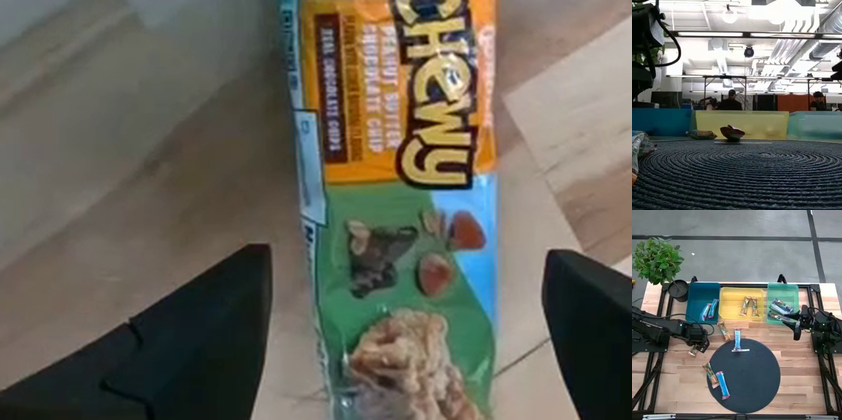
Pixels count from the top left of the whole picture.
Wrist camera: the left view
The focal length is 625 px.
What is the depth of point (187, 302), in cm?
8.0
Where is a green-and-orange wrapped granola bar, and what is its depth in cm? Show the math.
Position in the image: (407, 206)
Endpoints: (299, 203), (497, 201)
Size in the image = √((497 - 299)² + (203 - 201)²) = 198 px
Actual size ≈ 3.3 cm
Depth = focal length × actual size / size in the image = 625 × 3.3 / 198 = 10.4 cm
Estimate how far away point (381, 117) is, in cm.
10.0
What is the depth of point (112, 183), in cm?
11.3
